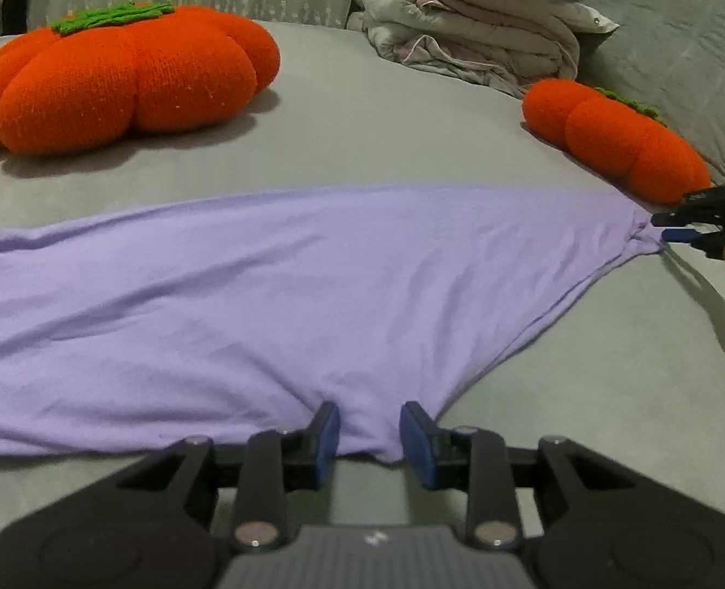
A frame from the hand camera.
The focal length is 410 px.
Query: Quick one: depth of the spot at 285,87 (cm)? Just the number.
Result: 48.1
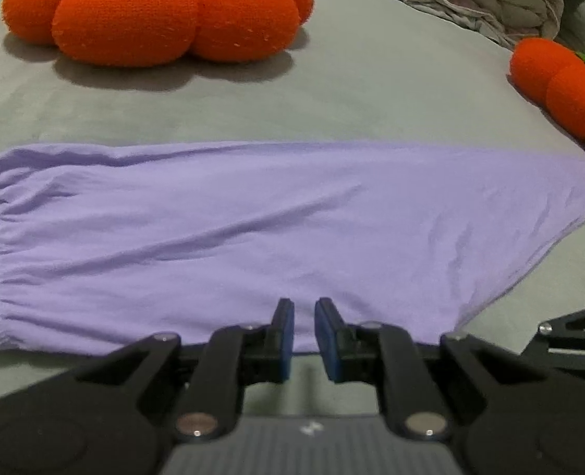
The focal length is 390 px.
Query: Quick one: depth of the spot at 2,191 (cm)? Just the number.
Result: 18.0
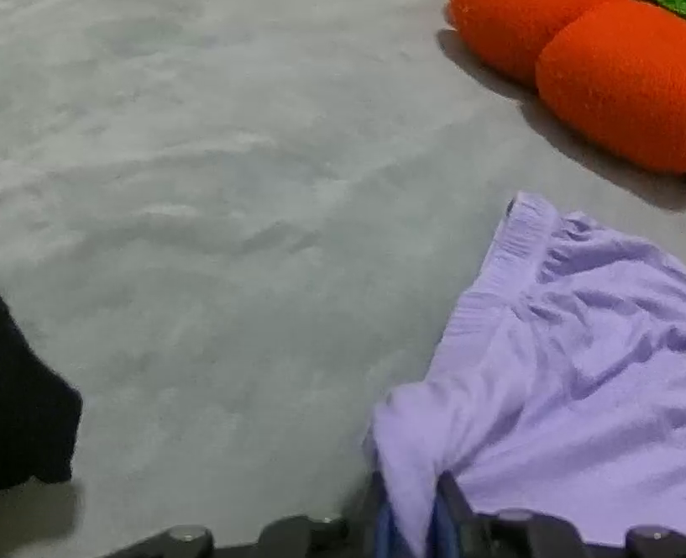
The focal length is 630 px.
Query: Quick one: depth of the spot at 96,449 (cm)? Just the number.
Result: 20.0
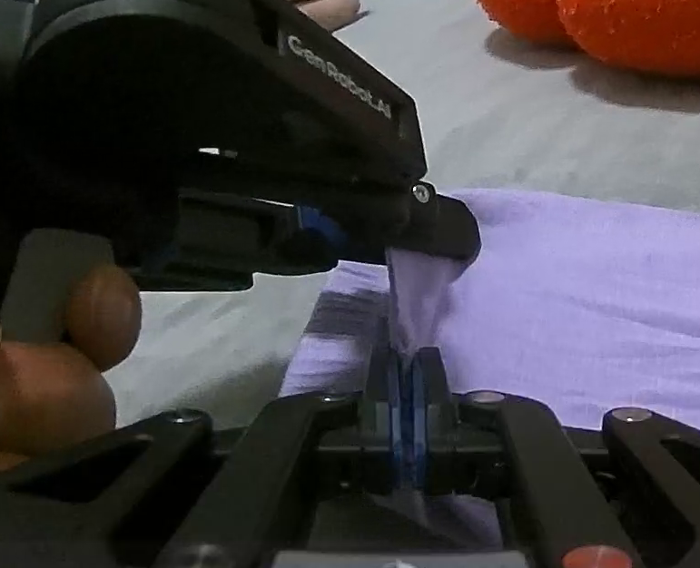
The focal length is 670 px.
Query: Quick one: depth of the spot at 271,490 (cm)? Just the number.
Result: 7.2
